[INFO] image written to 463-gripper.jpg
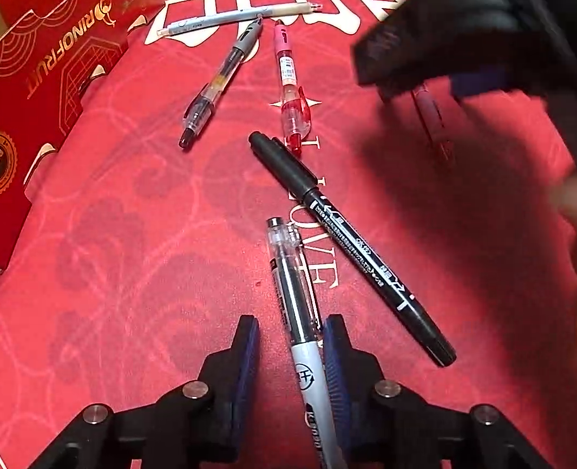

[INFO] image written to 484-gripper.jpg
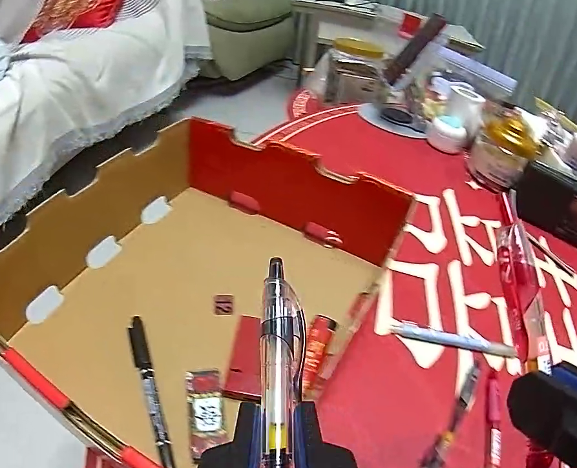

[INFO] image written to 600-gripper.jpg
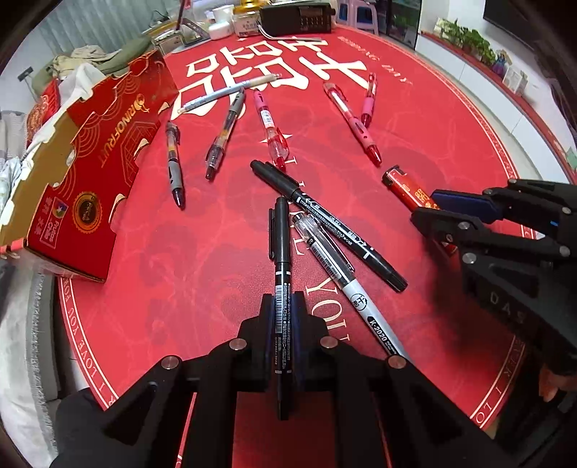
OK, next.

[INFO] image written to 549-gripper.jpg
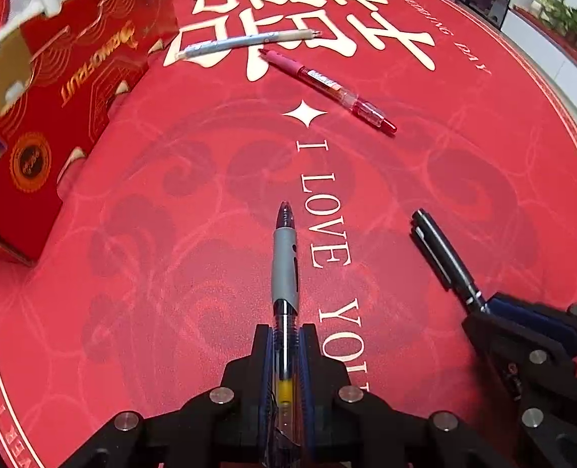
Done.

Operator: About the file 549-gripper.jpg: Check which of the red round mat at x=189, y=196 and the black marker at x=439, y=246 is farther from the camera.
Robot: the red round mat
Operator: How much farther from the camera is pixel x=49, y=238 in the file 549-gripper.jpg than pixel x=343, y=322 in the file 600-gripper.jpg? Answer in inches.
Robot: 1.2 inches
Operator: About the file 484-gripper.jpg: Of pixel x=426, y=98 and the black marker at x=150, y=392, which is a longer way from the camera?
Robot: pixel x=426, y=98
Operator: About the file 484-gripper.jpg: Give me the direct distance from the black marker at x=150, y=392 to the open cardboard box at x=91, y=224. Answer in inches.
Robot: 6.5 inches
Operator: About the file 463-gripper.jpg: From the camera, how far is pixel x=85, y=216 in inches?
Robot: 6.0 inches
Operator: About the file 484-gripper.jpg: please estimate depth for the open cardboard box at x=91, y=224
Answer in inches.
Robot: 12.8 inches
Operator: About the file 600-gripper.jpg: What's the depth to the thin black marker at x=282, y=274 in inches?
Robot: 5.0 inches
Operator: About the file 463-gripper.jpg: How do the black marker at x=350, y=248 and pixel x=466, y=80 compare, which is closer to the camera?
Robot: the black marker at x=350, y=248
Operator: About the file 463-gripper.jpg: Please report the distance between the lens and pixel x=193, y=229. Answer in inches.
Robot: 5.8 inches
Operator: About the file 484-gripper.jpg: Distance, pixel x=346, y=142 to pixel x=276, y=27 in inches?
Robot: 68.5 inches
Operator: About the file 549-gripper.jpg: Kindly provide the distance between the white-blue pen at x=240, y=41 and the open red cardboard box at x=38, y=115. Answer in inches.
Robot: 7.4 inches
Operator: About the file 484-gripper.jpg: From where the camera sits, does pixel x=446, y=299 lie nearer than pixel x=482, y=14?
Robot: yes
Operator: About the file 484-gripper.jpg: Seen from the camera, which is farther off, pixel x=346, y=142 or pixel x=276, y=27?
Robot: pixel x=276, y=27
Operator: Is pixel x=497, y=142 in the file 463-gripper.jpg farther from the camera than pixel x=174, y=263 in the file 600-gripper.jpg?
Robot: yes
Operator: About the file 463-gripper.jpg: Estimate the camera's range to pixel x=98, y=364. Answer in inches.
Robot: 4.7 inches
